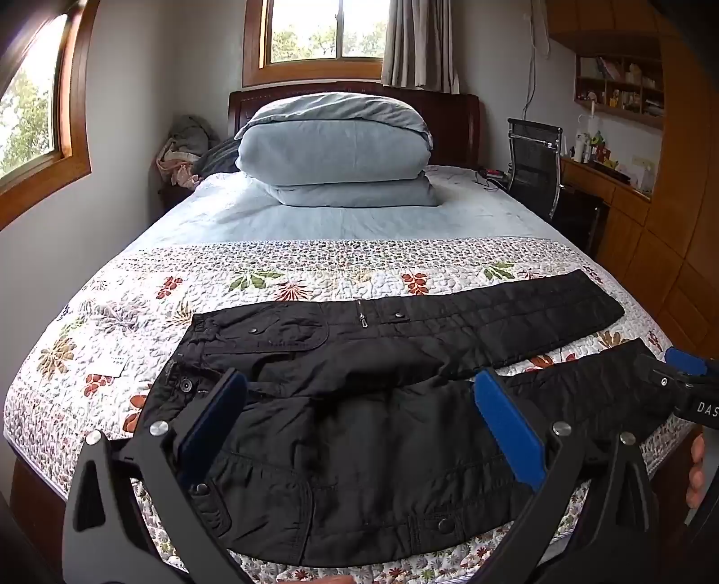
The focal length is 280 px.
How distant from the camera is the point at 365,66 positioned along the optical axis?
148.1 cm

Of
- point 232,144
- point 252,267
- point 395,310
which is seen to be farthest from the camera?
point 232,144

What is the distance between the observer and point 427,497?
22.2cm

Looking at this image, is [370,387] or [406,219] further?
[406,219]

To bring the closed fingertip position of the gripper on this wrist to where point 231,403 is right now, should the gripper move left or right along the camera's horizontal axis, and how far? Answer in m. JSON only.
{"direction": "left", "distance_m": 0.049}

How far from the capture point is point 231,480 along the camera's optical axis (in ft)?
0.736

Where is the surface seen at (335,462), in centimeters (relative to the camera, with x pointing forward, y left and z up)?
(26.5, 2.9, -18.5)

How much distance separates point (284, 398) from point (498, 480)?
285mm

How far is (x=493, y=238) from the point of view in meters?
0.813

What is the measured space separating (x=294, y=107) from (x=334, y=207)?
440 millimetres

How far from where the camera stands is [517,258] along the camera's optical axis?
0.712 m

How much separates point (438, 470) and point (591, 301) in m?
0.579

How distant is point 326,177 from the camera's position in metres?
0.930

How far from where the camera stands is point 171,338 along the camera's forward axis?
16.79 inches

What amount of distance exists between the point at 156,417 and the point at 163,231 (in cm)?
87.0

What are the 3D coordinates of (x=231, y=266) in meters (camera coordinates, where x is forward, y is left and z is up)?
(0.656, 0.335, 0.075)

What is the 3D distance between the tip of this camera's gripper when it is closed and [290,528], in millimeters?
213

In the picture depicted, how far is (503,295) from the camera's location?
0.542m

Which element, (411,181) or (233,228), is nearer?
(233,228)

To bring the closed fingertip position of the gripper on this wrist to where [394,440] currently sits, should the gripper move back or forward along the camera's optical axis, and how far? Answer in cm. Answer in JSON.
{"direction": "forward", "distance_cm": 15.7}

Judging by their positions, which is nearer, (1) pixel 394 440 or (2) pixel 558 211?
(1) pixel 394 440

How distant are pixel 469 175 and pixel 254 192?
132.8 centimetres

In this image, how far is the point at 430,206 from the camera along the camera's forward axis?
1.045m

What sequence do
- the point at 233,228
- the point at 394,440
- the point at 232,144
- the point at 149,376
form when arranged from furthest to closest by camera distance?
the point at 232,144, the point at 233,228, the point at 149,376, the point at 394,440

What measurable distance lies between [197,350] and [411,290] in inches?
17.53

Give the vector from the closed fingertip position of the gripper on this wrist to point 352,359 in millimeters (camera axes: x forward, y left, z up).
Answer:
(246, 12, -53)

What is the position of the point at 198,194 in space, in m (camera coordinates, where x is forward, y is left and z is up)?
(1.049, 0.745, 0.462)
